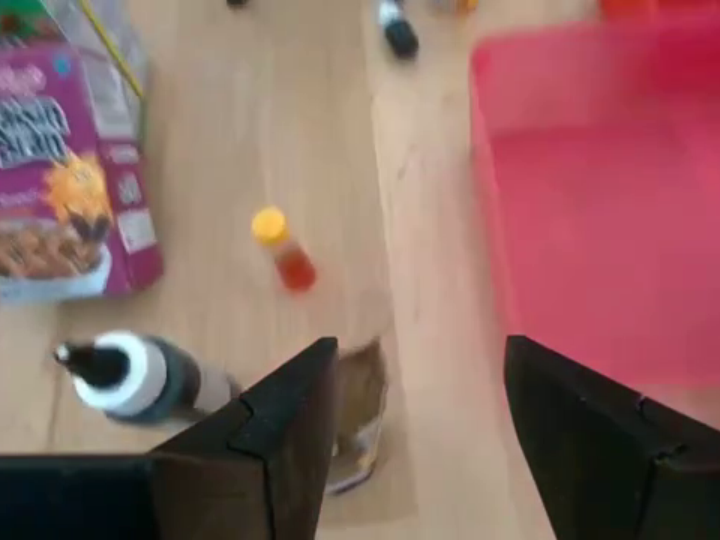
How far does the dark bottle at pixel (131, 374) sit from the tiny yellow-capped bottle at pixel (284, 257)? Reply in plain English.
Going straight from the tiny yellow-capped bottle at pixel (284, 257) to the dark bottle at pixel (131, 374) covers 9.5cm.

What's the depth to the dark bottle at pixel (131, 374)? Reply in plain English.
The depth of the dark bottle at pixel (131, 374) is 16.8cm.

How far away does the tiny yellow-capped bottle at pixel (284, 257) sit from the point where this was shot? Reply in plain English.
The photo places the tiny yellow-capped bottle at pixel (284, 257) at a depth of 24.3cm.

How far off is the spot at pixel (176, 182) from whoever took this picture? Reply in plain English.
The photo places the spot at pixel (176, 182) at a depth of 31.7cm.

Is the spot at pixel (26, 242) farther from the camera than the spot at pixel (231, 71)? (yes/no)
no

What is the Euclidean distance between the spot at pixel (176, 182) and the spot at pixel (348, 81)? Reply in plain English.
A string stretched from the spot at pixel (176, 182) to the spot at pixel (348, 81) would measure 13.5cm.

